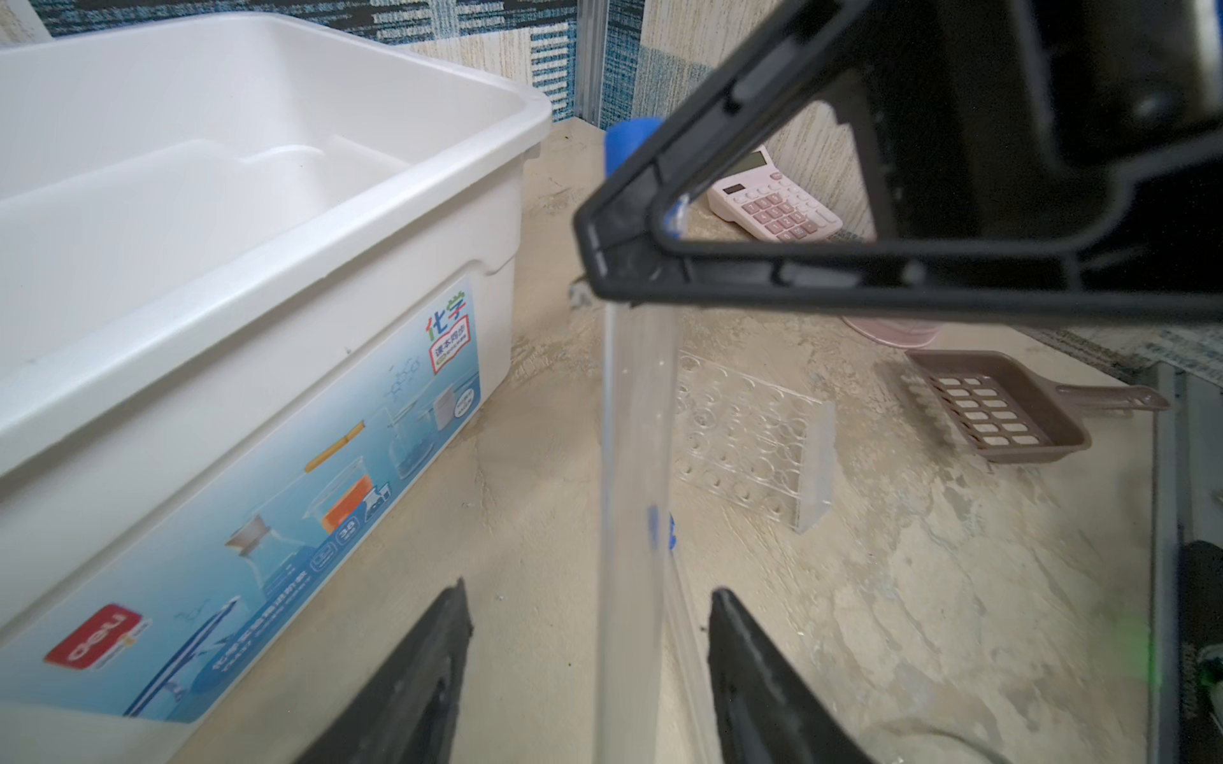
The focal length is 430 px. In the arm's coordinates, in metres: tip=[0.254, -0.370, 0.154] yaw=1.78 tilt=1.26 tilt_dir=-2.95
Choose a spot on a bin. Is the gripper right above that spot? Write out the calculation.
Bin: at (261, 179)
Where the gripper would land: (566, 726)
Offset right in the picture ≈ -0.217 m
Offset up in the picture ≈ 0.266 m
Picture right, in the arm's axes = (cos(yaw), sin(yaw)) = (cos(1.78), sin(1.78)) = (-0.208, 0.978)
Picture up, in the arm's axes = (-sin(yaw), cos(yaw)) = (-0.978, -0.208)
Move = offset right · picture right + offset up · picture up = -0.217 · (-0.208, 0.978) + 0.266 · (-0.978, -0.208) = (-0.215, -0.268) m
Goal = tip + move = (0.254, -0.370) + (-0.215, -0.268) = (0.039, -0.638) m
Length of the move = √((-0.215)² + (-0.268)²) = 0.344 m
Lined up (within 0.02 m)? 0.344 ≥ 0.02, so no
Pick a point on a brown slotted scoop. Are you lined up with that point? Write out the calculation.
Brown slotted scoop: at (1013, 409)
Where the gripper would land: (566, 726)
Offset right in the picture ≈ 0.345 m
Offset up in the picture ≈ 0.181 m
Picture right, in the arm's axes = (cos(yaw), sin(yaw)) = (cos(1.78), sin(1.78)) = (-0.208, 0.978)
Picture up, in the arm's axes = (-sin(yaw), cos(yaw)) = (-0.978, -0.208)
Move = offset right · picture right + offset up · picture up = 0.345 · (-0.208, 0.978) + 0.181 · (-0.978, -0.208) = (-0.249, 0.300) m
Goal = tip + move = (0.254, -0.370) + (-0.249, 0.300) = (0.005, -0.070) m
Length of the move = √((-0.249)² + 0.300²) = 0.390 m
Lined up (within 0.02 m)? 0.390 ≥ 0.02, so no
